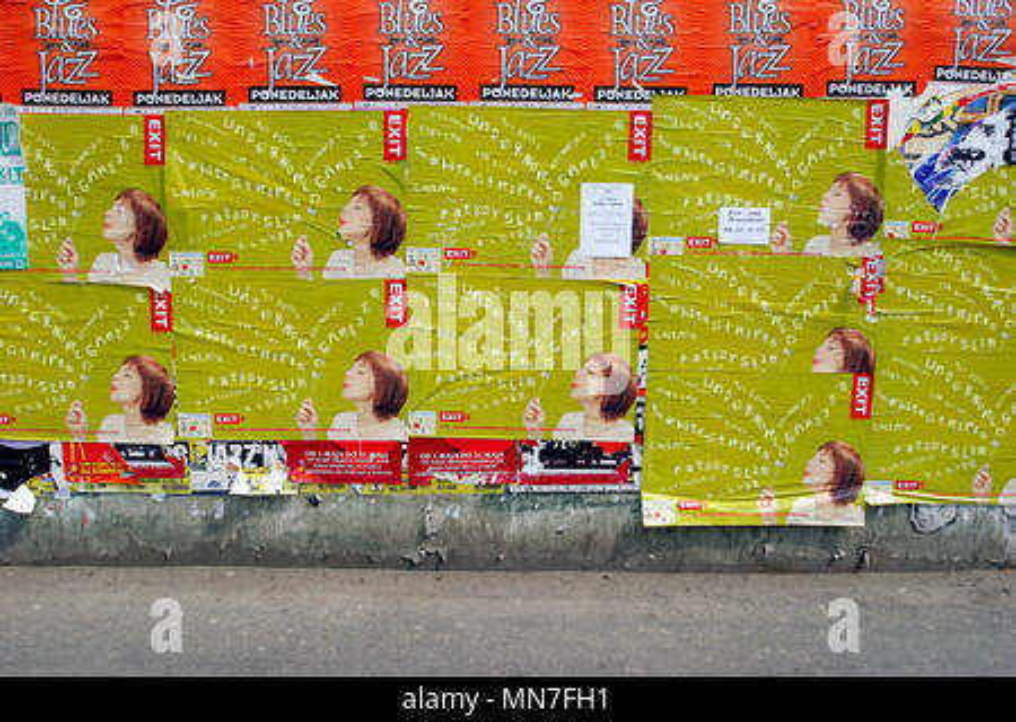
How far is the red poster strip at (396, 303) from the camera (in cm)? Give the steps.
Edges: (395, 279), (397, 328)
Actual span: about 29.6 cm
Span in the image = sqrt((397 - 395)^2 + (328 - 279)^2) = 49 px
Focal length: about 870 px
Distance = focal length * actual span / span in the image = 870 * 29.6 / 49 = 525.6 cm
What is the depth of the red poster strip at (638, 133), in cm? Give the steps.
Edges: (640, 110), (639, 161)
Actual span: about 30.5 cm
Span in the image = sqrt((640 - 639)^2 + (161 - 110)^2) = 51 px
Distance = focal length * actual span / span in the image = 870 * 30.5 / 51 = 520.3 cm
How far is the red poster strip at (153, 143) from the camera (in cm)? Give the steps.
Edges: (154, 115), (154, 165)
Actual span: about 30.3 cm
Span in the image = 165 - 115 = 50 px
Distance = focal length * actual span / span in the image = 870 * 30.3 / 50 = 527.2 cm
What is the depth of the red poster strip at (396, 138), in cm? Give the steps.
Edges: (395, 110), (395, 161)
Actual span: about 30.7 cm
Span in the image = 161 - 110 = 51 px
Distance = focal length * actual span / span in the image = 870 * 30.7 / 51 = 523.7 cm
